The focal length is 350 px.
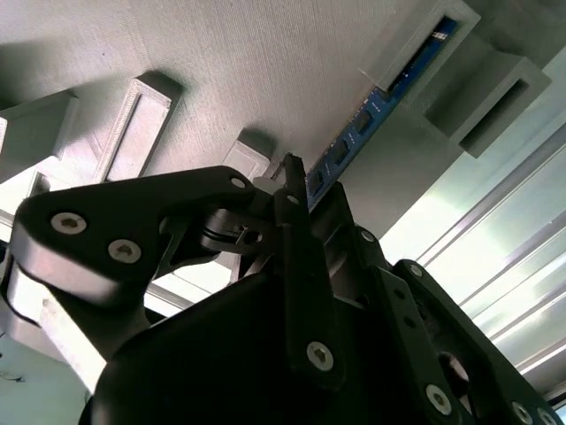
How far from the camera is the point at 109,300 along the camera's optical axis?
0.068 metres

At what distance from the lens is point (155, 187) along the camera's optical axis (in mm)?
94

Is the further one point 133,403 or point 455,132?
point 455,132

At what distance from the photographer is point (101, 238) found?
2.82 inches

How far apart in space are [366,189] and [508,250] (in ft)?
0.302

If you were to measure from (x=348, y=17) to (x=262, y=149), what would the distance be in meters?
0.062

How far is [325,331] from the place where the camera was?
72 mm

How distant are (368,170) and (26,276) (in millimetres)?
136

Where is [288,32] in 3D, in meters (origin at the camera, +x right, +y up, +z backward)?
(0.003, 0.070, -0.137)

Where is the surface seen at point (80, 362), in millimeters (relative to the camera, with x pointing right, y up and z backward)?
(-38, -28, -65)

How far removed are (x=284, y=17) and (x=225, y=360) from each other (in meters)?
0.124

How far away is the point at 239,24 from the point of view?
0.136 metres

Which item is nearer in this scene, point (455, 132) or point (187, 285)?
point (455, 132)

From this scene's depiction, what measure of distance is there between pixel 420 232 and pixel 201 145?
122 millimetres

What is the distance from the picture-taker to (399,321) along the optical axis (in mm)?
83

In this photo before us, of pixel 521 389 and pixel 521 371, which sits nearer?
pixel 521 389

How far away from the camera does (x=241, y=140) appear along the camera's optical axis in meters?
0.151

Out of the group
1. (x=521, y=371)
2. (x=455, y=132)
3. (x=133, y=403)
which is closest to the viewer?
(x=133, y=403)

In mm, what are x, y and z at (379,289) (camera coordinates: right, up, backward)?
(27, -22, -95)

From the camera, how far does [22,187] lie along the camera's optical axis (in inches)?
7.30

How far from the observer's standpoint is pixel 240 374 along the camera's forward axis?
63 millimetres

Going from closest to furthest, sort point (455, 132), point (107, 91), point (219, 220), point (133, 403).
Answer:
1. point (133, 403)
2. point (219, 220)
3. point (455, 132)
4. point (107, 91)

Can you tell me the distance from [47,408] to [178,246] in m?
1.972
